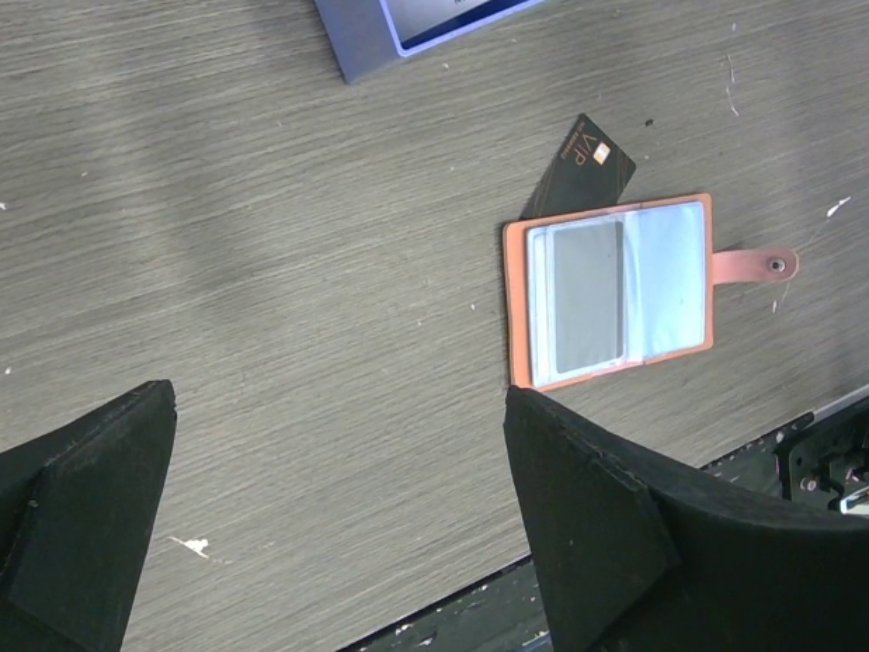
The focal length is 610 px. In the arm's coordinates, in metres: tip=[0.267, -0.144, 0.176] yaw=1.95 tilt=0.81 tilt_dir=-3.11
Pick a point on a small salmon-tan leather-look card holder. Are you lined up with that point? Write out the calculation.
Small salmon-tan leather-look card holder: pixel (614, 269)
Spot straight below the gripper: (229, 314)
Offset right in the picture: about 0.230 m
Offset up in the picture: about 0.020 m
Picture right, in the arm's axes = (cos(yaw), sin(yaw)) = (cos(1.95), sin(1.95)) = (-0.370, 0.929)
Picture up, in the arm's axes = (-sin(yaw), cos(yaw)) = (-0.929, -0.370)
Move = offset right * picture right + offset up * picture up = 0.230 * (-0.370, 0.929) + 0.020 * (-0.929, -0.370) = (-0.104, 0.206) m
New position = tip + move = (0.267, -0.144) + (-0.104, 0.206) = (0.163, 0.062) m
Length of the move = sqrt((-0.104)^2 + 0.206^2) = 0.231 m
Lined up (within 0.02 m)? 0.231 >= 0.02, so no
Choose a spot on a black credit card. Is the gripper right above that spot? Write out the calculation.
Black credit card: pixel (590, 170)
Spot straight below the gripper: (229, 314)
Offset right in the picture: about 0.215 m
Offset up in the picture: about 0.079 m
Picture right, in the arm's axes = (cos(yaw), sin(yaw)) = (cos(1.95), sin(1.95)) = (-0.370, 0.929)
Picture up, in the arm's axes = (-sin(yaw), cos(yaw)) = (-0.929, -0.370)
Move = offset right * picture right + offset up * picture up = 0.215 * (-0.370, 0.929) + 0.079 * (-0.929, -0.370) = (-0.153, 0.171) m
New position = tip + move = (0.267, -0.144) + (-0.153, 0.171) = (0.114, 0.027) m
Length of the move = sqrt((-0.153)^2 + 0.171^2) = 0.229 m
Lined up (within 0.02 m)? 0.229 >= 0.02, so no
